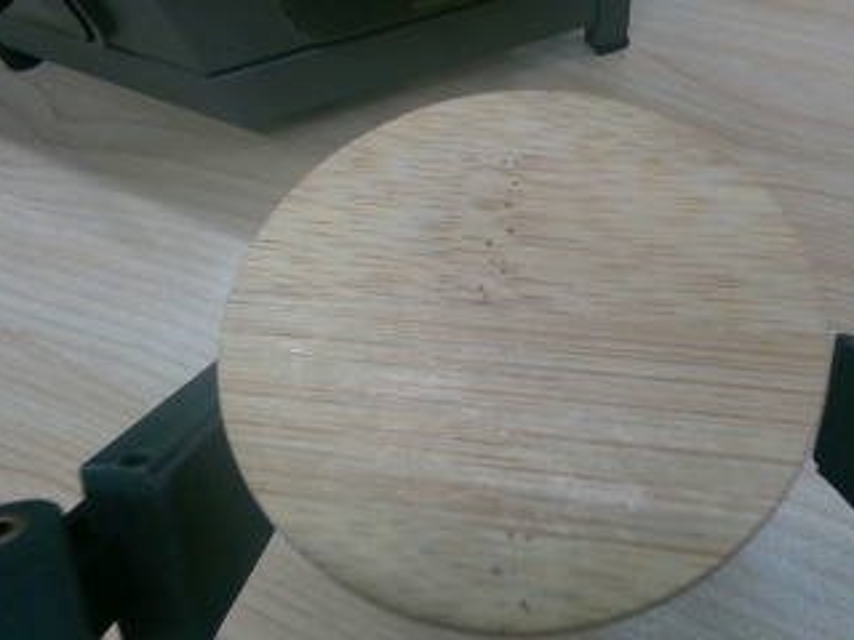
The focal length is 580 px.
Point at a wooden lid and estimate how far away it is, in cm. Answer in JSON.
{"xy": [524, 361], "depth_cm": 5.9}
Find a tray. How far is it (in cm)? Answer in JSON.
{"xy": [257, 68], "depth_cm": 16.7}
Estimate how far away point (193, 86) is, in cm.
17.3
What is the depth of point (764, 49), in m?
0.196
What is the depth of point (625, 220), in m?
0.066
